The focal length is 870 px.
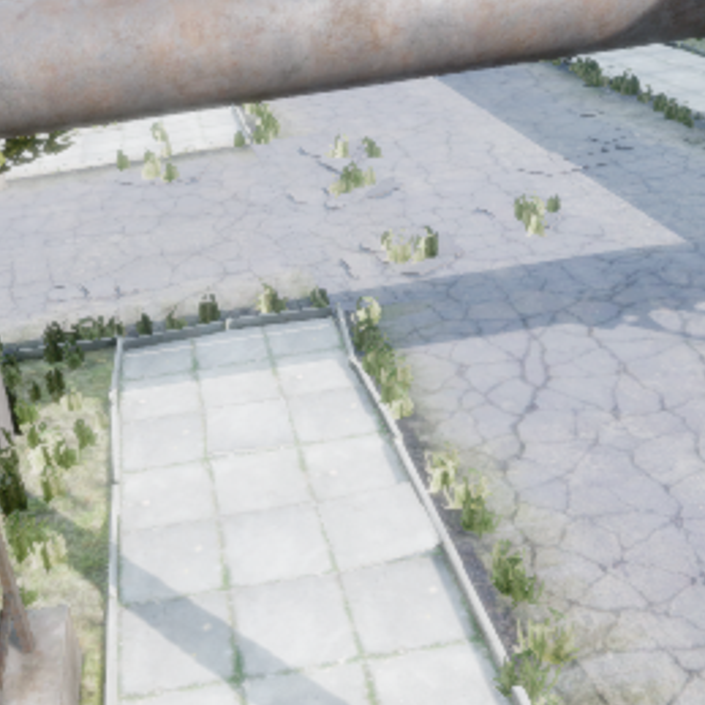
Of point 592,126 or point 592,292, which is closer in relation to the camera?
point 592,292

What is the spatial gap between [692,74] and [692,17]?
65.6 feet

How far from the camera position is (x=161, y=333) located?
469 inches

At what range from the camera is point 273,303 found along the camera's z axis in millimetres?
12313

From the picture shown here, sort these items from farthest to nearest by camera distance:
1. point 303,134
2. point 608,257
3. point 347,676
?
point 303,134
point 608,257
point 347,676

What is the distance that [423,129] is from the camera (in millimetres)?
19987

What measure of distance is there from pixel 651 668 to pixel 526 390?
3.94 metres

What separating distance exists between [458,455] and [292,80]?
20.8 ft

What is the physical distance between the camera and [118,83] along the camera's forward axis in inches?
140

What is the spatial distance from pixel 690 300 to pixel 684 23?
28.6 feet

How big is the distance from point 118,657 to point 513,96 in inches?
707

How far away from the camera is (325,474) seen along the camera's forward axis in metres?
9.31

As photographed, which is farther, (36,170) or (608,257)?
(36,170)

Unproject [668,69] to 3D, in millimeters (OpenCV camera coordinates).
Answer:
(7649, -7102, 22860)

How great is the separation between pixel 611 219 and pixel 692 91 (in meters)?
8.02

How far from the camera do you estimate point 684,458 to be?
940 centimetres

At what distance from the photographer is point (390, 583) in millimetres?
7964

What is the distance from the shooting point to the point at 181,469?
9.46 metres

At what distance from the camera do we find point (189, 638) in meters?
7.44

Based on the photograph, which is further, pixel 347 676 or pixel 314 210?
pixel 314 210

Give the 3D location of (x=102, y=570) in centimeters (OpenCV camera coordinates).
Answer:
(-243, 208, 815)

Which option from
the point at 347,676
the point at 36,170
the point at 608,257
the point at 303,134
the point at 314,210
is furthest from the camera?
the point at 303,134

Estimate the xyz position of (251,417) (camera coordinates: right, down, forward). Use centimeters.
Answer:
(-124, 75, 1024)
